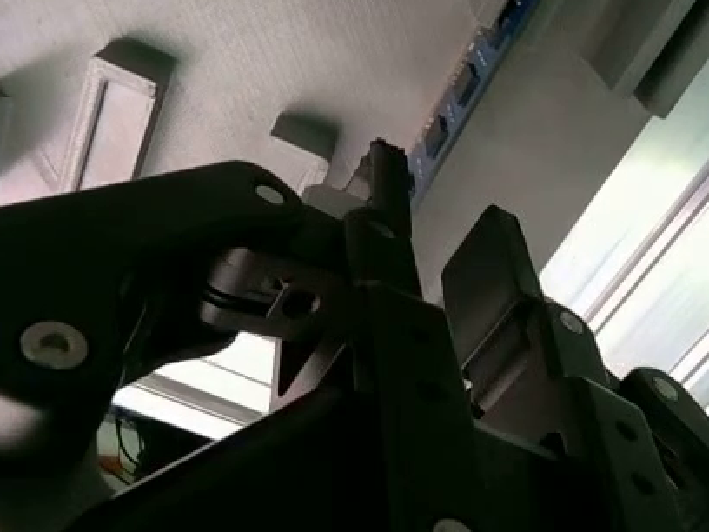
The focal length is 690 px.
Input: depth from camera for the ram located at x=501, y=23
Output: Somewhere near 14.9 centimeters.
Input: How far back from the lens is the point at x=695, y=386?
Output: The point at x=695, y=386 sits about 23.5 centimeters away.
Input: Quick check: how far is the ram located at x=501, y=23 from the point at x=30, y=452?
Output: Somewhere around 12.5 centimeters.
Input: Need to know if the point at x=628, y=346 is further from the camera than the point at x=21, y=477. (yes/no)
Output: yes
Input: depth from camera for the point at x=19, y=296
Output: Depth: 7.6 centimeters.
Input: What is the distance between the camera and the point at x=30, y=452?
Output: Somewhere near 6.9 centimeters.
